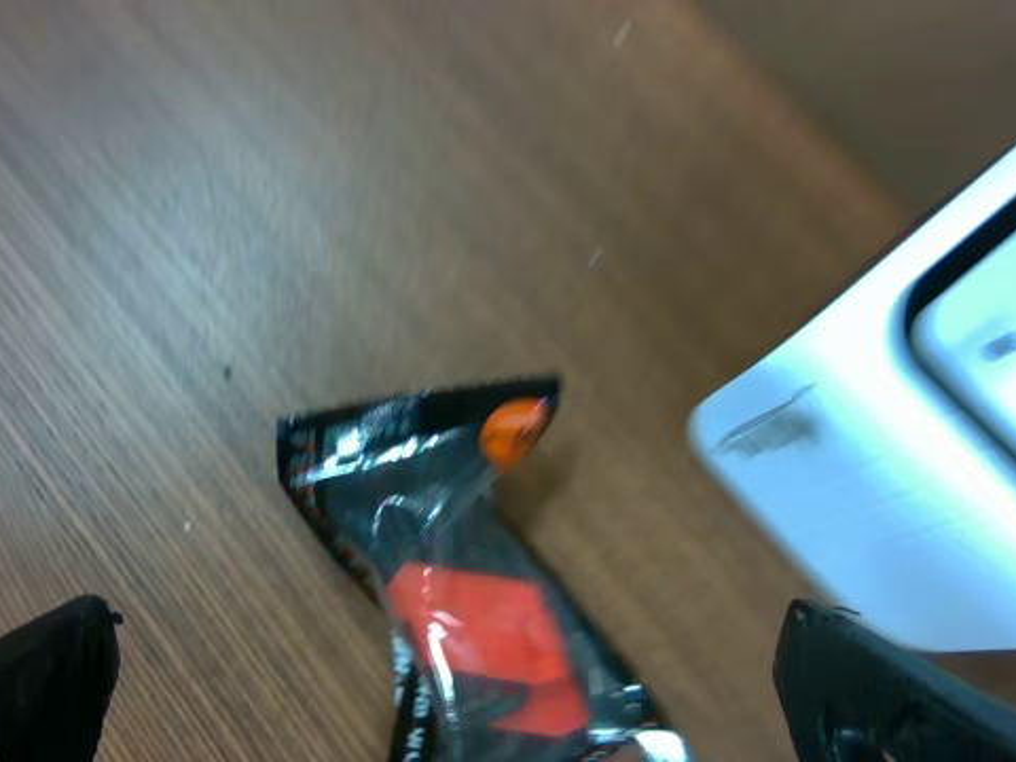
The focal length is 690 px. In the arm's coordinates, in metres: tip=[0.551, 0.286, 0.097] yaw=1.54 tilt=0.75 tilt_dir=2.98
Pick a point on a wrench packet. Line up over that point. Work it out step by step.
Wrench packet: at (521, 691)
Going straight down, the gripper lands at: (407, 618)
Offset right in the picture ≈ 0.029 m
Offset up in the picture ≈ -0.017 m
Picture right, in the arm's axes = (cos(yaw), sin(yaw)) = (cos(1.54), sin(1.54)) = (0.031, 1.000)
Picture up, in the arm's axes = (-sin(yaw), cos(yaw)) = (-1.000, 0.031)
Move = offset right · picture right + offset up · picture up = 0.029 · (0.031, 1.000) + (-0.017) · (-1.000, 0.031) = (0.018, 0.028) m
Goal = tip + move = (0.551, 0.286) + (0.018, 0.028) = (0.569, 0.314) m
Distance to move = √(0.018² + 0.028²) = 0.033 m
Lined up before moving (within 0.02 m)? 0.033 ≥ 0.02, so no
